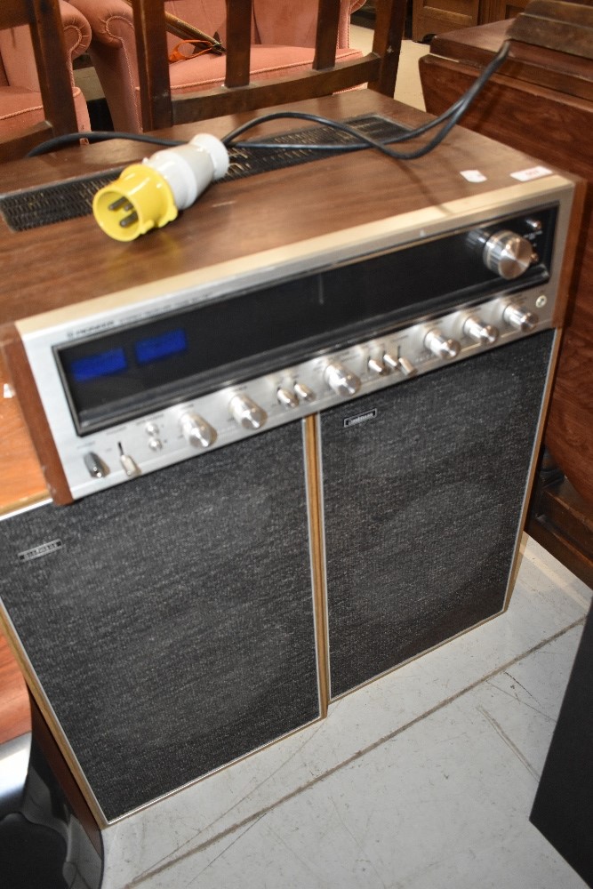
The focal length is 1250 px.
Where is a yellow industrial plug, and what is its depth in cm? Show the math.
Position in the image: (158, 187)
Edge pixels: (100, 224), (224, 146)
Span in pixels = √((224 − 100)² + (224 − 146)²) = 146 px
Actual span ≈ 12.6 cm
Distance from the camera = focal length × actual span / span in pixels = 1250 × 12.6 / 146 = 107.9 cm
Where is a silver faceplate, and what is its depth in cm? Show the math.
Position in the image: (310, 374)
Edge pixels: (48, 419), (564, 232)
Span in pixels = √((564 − 48)² + (419 − 232)²) = 549 px
Actual span ≈ 46.6 cm
Distance from the camera = focal length × actual span / span in pixels = 1250 × 46.6 / 549 = 106.1 cm
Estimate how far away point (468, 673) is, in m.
1.527
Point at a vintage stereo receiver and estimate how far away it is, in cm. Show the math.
Position in the image: (292, 332)
Edge pixels: (48, 412), (564, 239)
Span in pixels = √((564 − 48)² + (412 − 239)²) = 544 px
Actual span ≈ 46.9 cm
Distance from the camera = focal length × actual span / span in pixels = 1250 × 46.9 / 544 = 107.8 cm
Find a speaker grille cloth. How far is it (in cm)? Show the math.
Position in the image: (425, 505)
Edge pixels: (337, 694), (500, 348)
Span in pixels = √((500 − 337)² + (694 − 348)²) = 382 px
Actual span ≈ 41.2 cm
Distance from the camera = focal length × actual span / span in pixels = 1250 × 41.2 / 382 = 134.8 cm
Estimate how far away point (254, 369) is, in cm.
107.8
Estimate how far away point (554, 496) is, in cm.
164.0
